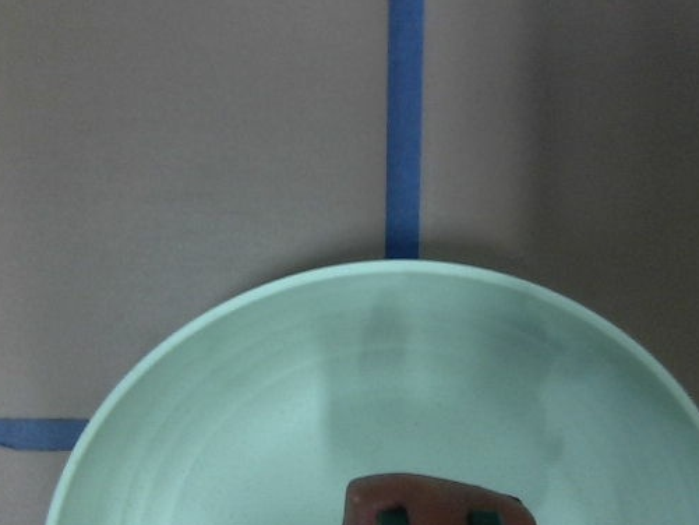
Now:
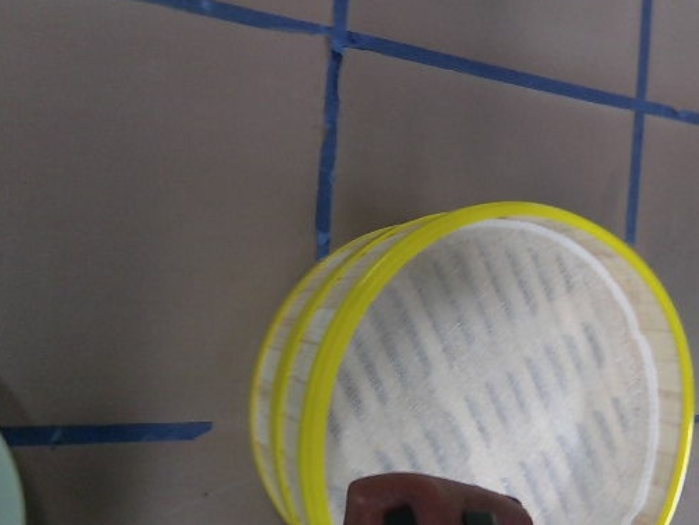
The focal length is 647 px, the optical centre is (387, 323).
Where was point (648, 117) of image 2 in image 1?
out of view
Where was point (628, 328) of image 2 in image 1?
out of view
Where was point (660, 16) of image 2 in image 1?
out of view
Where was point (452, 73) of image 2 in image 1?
out of view
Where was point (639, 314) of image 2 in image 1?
out of view
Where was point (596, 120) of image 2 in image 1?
out of view
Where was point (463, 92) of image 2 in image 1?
out of view
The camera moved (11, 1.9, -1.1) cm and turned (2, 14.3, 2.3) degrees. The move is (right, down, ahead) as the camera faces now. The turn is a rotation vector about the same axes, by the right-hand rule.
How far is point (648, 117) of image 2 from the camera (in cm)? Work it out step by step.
Same point in image 1: out of view, so can't triangulate
Depth: about 49.5 cm
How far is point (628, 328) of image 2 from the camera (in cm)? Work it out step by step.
Same point in image 1: out of view, so can't triangulate
Depth: about 36.9 cm
